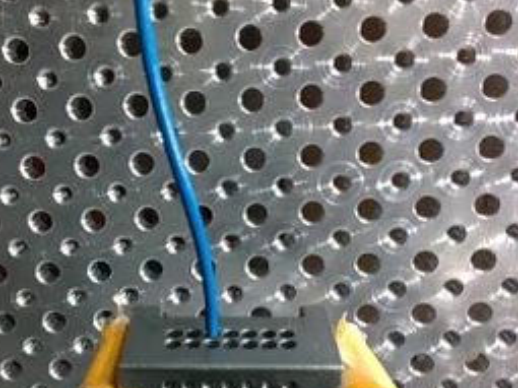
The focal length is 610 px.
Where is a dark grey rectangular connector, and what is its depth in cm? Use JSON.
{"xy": [271, 364], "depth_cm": 11.0}
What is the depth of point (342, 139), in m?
0.212
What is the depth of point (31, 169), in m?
0.226
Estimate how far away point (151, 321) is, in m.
0.123
